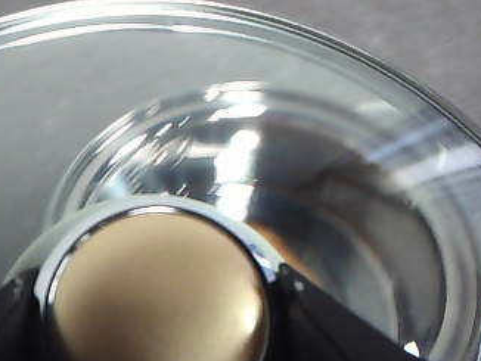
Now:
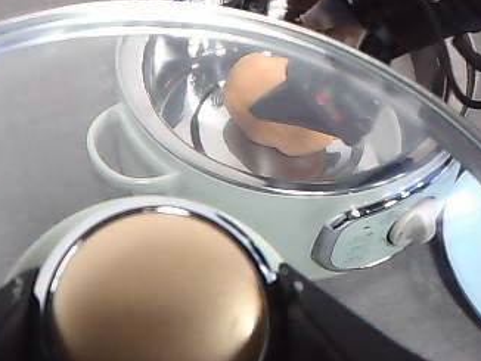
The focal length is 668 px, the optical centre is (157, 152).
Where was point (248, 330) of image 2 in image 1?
moved
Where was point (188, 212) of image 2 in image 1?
moved
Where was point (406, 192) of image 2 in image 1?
out of view
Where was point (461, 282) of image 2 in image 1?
out of view
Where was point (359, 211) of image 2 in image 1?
out of view
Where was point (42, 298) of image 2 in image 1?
on the gripper
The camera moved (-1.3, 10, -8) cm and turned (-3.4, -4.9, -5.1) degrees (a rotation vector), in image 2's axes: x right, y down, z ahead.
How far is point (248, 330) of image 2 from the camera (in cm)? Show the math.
Same point in image 1: it moved, so can't triangulate
Depth by eye: about 10.8 cm
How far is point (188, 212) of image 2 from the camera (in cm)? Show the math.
Same point in image 1: it moved, so can't triangulate
Depth by eye: about 11.9 cm
